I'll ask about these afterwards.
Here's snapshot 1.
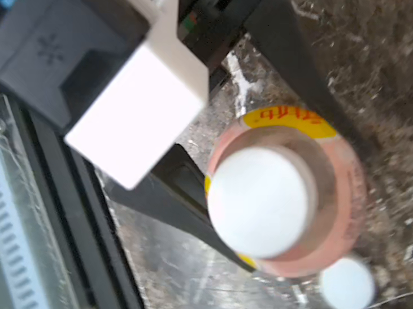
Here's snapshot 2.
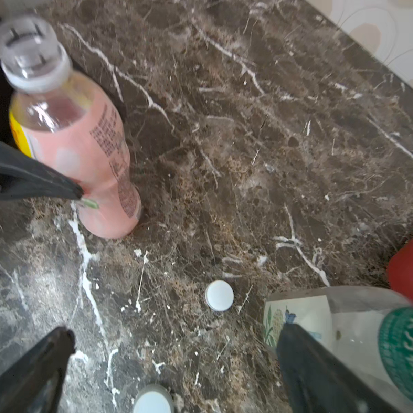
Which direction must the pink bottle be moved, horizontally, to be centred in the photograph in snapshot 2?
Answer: Right
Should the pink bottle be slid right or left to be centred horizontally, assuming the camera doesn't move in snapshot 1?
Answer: Left
